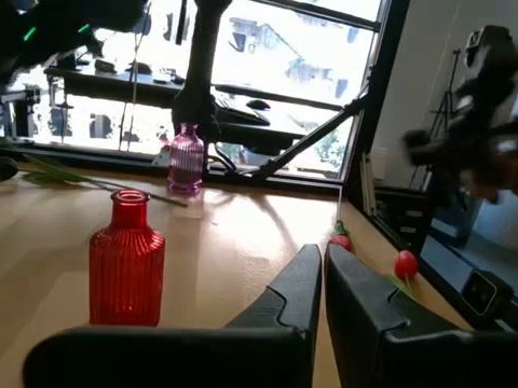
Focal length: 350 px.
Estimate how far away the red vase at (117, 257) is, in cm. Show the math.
Real span ≈ 6.0 cm
Endpoints: (89, 257), (164, 257)
Apparent span = 164 − 89 = 75 px
Distance from the camera = focal length × real span / apparent span = 350 × 6.0 / 75 = 28.0 cm
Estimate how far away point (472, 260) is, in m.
2.680
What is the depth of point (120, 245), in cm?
28.2
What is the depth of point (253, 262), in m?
0.467
